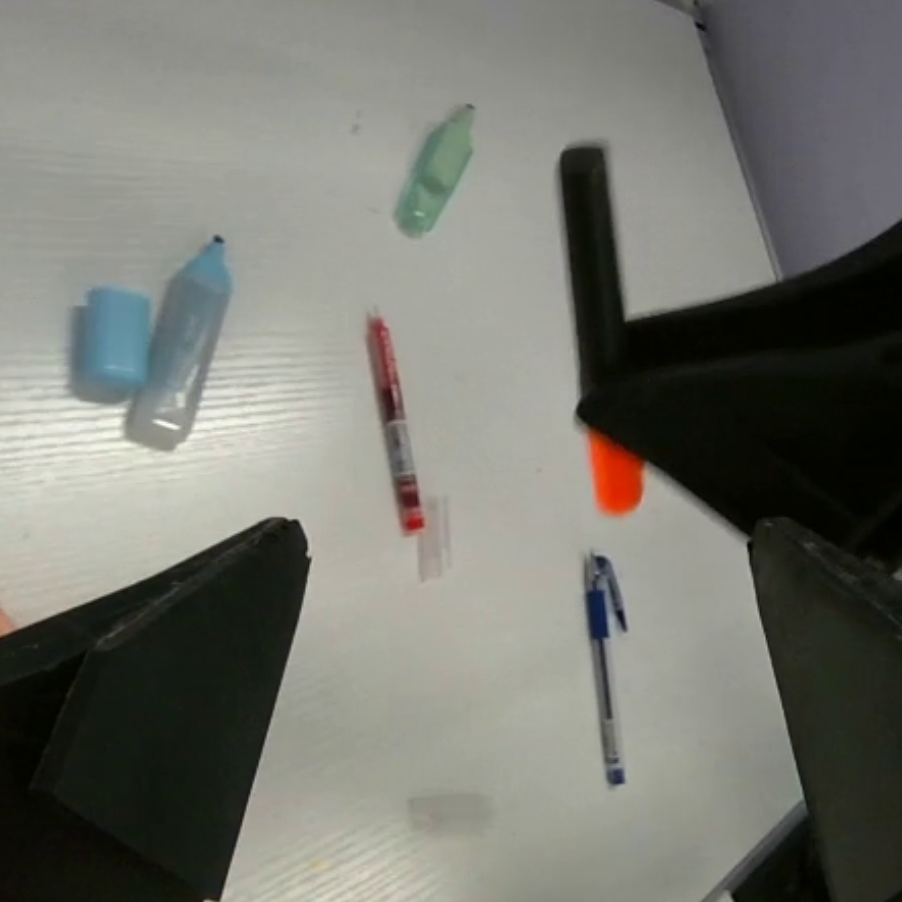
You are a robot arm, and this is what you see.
If you measured from the camera, would the blue pen located at (603, 585) or the red pen located at (381, 343) be closer?
=> the red pen
Okay, and how long is the blue cap located at (115, 326), in centimeters?
=> approximately 4.2 centimeters
What depth would a depth sensor at the camera report for the blue cap located at (115, 326), in centimeters?
=> approximately 32.0 centimeters
